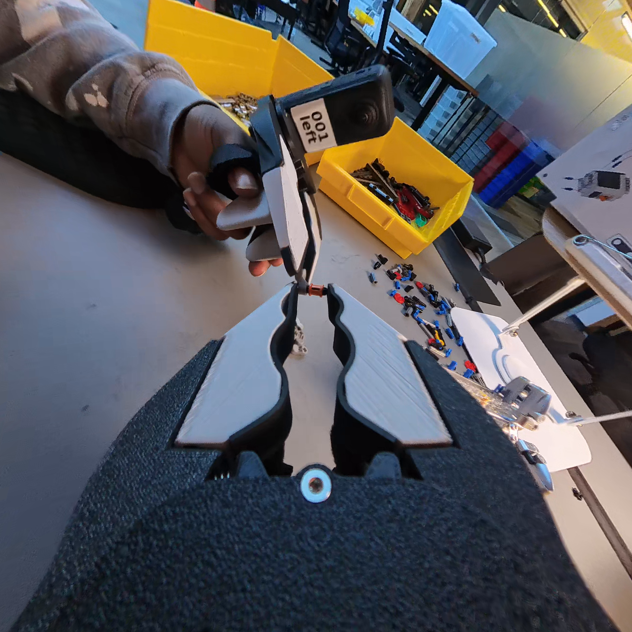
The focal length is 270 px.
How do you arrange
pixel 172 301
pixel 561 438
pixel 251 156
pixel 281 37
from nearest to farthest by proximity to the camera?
pixel 251 156 < pixel 172 301 < pixel 561 438 < pixel 281 37

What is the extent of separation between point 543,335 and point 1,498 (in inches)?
123.95

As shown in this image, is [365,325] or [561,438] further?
[561,438]

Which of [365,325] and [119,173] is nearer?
[365,325]

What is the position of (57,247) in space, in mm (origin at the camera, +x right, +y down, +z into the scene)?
(-192, -51, 197)

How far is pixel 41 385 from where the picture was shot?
0.150 m

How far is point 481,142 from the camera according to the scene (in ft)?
14.895

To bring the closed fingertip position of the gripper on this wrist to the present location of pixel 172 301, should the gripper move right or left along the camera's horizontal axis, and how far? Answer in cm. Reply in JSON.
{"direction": "left", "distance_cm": 11.6}

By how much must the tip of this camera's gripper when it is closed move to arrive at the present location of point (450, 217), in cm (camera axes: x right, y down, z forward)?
(19.9, -13.1, 23.8)

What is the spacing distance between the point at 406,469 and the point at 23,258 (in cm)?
26.4

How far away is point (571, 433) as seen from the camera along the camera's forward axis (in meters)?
0.363

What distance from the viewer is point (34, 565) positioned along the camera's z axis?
0.381 feet

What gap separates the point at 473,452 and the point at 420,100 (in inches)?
253.91

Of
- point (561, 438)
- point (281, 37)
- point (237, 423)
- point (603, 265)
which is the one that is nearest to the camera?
point (237, 423)

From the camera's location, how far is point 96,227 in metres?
0.221

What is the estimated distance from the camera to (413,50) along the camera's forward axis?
2764 millimetres

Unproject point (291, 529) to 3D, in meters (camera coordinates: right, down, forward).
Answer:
(-0.004, 0.037, 0.046)

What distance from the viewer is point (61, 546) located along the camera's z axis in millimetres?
122

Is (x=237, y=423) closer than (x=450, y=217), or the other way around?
(x=237, y=423)

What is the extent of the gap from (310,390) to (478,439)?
0.170 metres

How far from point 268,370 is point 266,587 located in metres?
0.050

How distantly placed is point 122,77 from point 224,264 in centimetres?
16.0

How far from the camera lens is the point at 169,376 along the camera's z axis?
0.598 ft

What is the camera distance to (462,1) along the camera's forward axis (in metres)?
4.692

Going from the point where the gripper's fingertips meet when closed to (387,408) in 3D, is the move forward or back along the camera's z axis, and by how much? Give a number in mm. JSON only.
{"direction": "back", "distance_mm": 81}

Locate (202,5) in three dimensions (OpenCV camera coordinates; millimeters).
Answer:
(-796, -2177, 1860)

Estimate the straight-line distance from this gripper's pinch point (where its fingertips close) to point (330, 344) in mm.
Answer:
121
